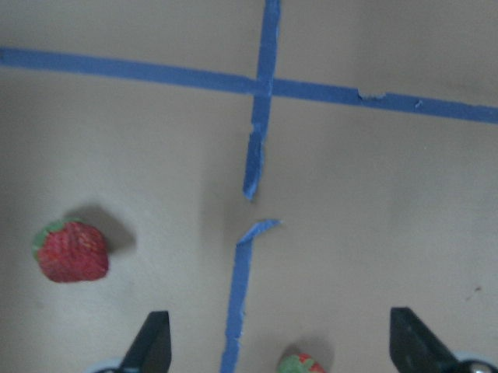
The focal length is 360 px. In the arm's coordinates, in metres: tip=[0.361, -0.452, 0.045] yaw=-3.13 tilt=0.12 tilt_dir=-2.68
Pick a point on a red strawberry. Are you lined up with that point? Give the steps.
Red strawberry: pixel (70, 252)
Where the gripper would land: (262, 283)
Gap right in the image ≈ -0.095 m
Gap up in the image ≈ 0.029 m
Image right, in the arm's axes = (cos(yaw), sin(yaw)) = (cos(-3.13), sin(-3.13)) = (-1.000, -0.012)
Image up, in the arm's axes = (-sin(yaw), cos(yaw)) = (0.012, -1.000)
Move = gap right × image right + gap up × image up = -0.095 × (-1.000, -0.012) + 0.029 × (0.012, -1.000) = (0.095, -0.028) m
Goal = tip + move = (0.361, -0.452) + (0.095, -0.028) = (0.456, -0.480) m
Distance to move = √(0.095² + (-0.028)²) = 0.099 m
Lined up (within 0.02 m)? 0.099 ≥ 0.02, so no
